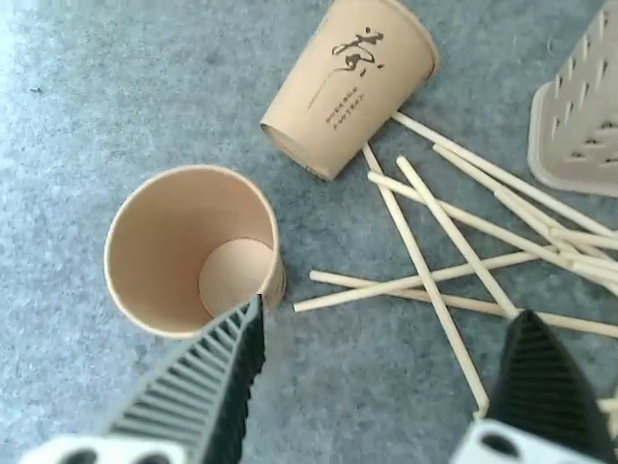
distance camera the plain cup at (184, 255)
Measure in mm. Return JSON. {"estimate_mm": 210}
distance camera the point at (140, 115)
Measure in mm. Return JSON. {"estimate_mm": 288}
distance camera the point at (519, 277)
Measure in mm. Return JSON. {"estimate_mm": 232}
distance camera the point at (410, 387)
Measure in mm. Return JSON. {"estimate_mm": 228}
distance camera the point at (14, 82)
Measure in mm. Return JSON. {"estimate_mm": 306}
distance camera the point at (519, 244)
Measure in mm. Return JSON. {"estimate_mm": 228}
